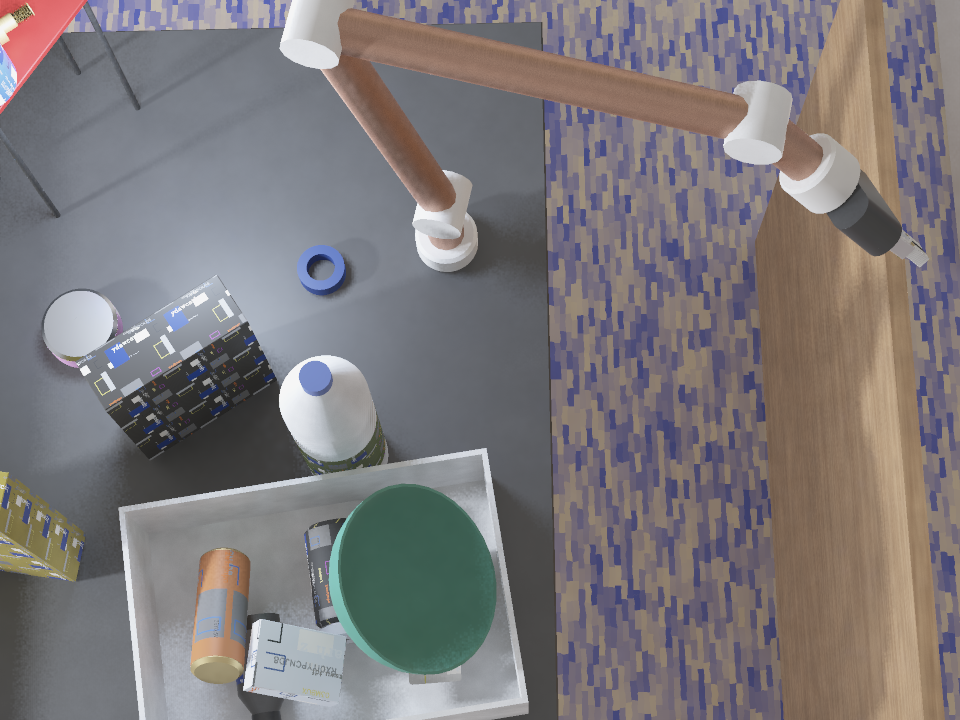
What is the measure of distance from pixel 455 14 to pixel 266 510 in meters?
1.309

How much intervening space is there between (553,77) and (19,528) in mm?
662

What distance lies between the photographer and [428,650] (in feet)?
5.638

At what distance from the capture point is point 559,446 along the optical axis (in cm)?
269.2

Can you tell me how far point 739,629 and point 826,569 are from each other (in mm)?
448

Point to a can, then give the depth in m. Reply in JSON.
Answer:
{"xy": [221, 616], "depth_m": 1.737}

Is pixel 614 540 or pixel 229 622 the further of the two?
pixel 614 540

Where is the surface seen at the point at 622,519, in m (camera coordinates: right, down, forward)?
(0.219, 0.245, 2.656)

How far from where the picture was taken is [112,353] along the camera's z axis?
1711 millimetres

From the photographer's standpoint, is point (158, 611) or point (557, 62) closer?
point (557, 62)

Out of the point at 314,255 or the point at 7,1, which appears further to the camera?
the point at 314,255

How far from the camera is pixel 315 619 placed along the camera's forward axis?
70.80 inches

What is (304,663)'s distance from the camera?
5.680ft

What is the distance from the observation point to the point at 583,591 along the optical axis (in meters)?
2.625

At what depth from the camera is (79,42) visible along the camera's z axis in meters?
2.048

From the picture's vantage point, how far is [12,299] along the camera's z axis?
1956 millimetres

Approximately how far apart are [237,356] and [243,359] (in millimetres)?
18

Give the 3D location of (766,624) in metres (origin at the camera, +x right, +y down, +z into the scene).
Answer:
(0.432, 0.399, 2.604)
